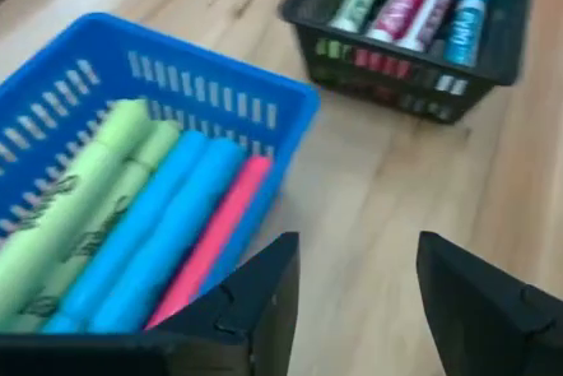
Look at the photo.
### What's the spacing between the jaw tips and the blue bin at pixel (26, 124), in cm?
roughly 14.8 centimeters

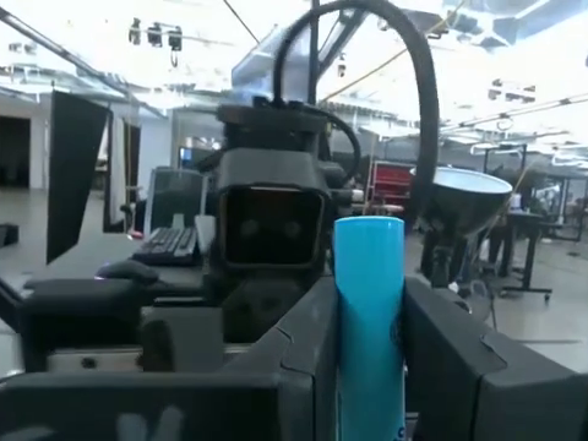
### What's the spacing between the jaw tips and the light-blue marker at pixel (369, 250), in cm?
roughly 1.8 centimeters

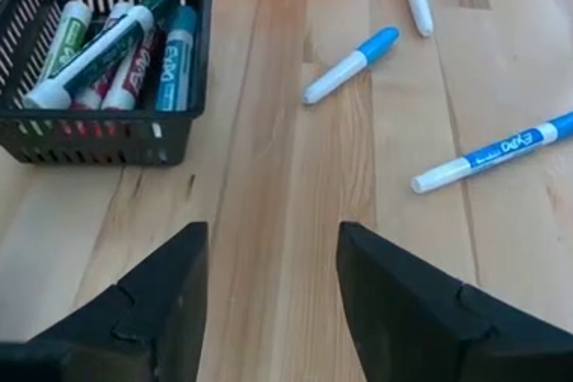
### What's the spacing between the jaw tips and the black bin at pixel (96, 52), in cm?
roughly 18.6 centimeters

